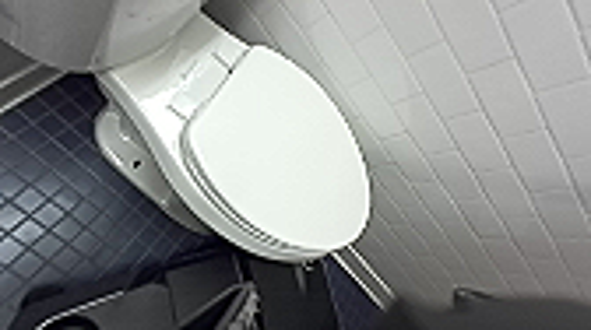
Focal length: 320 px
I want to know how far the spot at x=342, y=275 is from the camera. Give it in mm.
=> 1303mm.
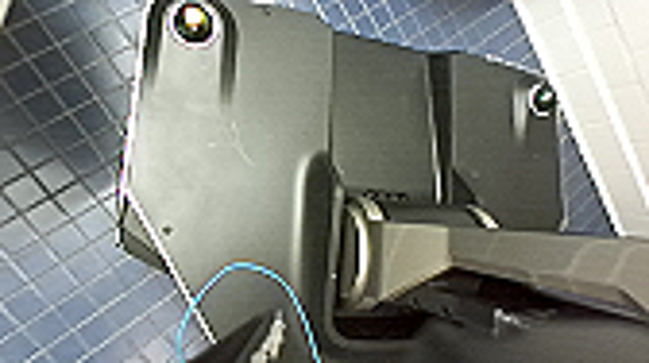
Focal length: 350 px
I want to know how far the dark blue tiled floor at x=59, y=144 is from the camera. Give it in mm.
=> 593mm.
